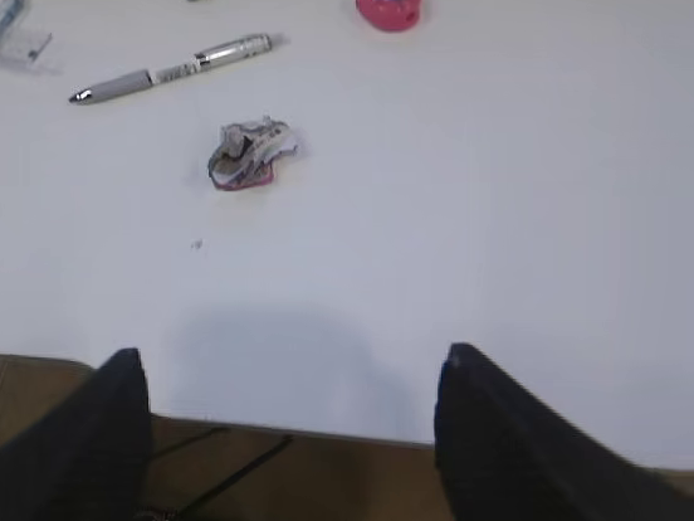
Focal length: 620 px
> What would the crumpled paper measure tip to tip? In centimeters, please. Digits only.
5.4
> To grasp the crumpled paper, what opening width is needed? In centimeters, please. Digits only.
3.8
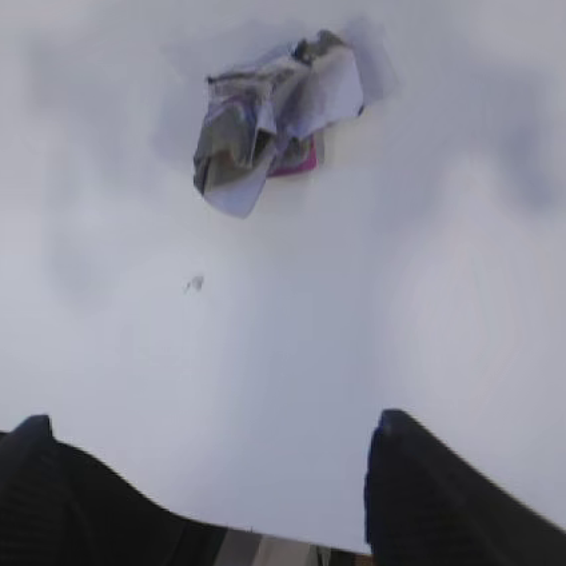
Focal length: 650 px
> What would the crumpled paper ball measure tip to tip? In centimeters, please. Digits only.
5.8
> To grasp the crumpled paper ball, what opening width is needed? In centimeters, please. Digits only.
3.9
